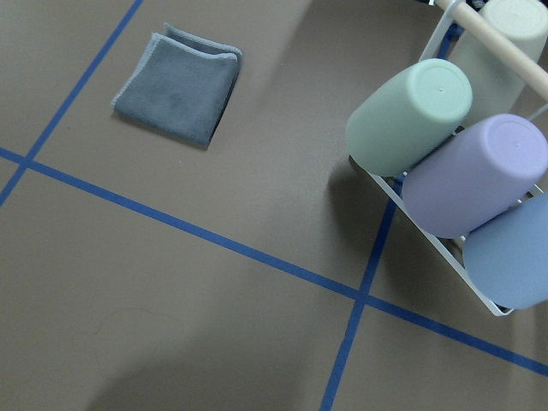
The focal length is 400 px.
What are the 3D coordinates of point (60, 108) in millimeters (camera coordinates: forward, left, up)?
(474, 258, 115)

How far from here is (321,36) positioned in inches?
20.04

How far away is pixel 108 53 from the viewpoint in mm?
502

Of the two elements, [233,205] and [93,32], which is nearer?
[233,205]

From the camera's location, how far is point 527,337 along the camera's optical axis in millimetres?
383

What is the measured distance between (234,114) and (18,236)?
27.0cm

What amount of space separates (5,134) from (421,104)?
45.7cm

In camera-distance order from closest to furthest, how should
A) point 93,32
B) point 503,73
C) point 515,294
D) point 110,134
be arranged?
point 515,294 < point 503,73 < point 110,134 < point 93,32

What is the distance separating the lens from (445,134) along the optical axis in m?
0.318

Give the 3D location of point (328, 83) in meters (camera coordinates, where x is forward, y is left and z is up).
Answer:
(0.485, -0.065, 0.148)

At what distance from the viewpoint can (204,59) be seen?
1.582 ft

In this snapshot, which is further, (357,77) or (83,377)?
(357,77)

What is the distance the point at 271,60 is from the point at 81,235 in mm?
304

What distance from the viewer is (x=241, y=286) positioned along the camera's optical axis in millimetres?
402

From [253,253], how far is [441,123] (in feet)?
0.712

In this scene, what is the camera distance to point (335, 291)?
40.0 cm

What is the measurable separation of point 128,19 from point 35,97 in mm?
156

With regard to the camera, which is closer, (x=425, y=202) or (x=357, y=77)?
(x=425, y=202)

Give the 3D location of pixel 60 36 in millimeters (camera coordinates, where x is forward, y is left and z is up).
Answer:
(512, 278, 218)

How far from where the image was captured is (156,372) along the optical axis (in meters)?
0.375

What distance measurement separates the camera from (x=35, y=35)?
513 millimetres

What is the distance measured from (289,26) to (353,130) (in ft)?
0.714

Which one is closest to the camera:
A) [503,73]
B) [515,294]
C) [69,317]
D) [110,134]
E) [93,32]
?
[515,294]
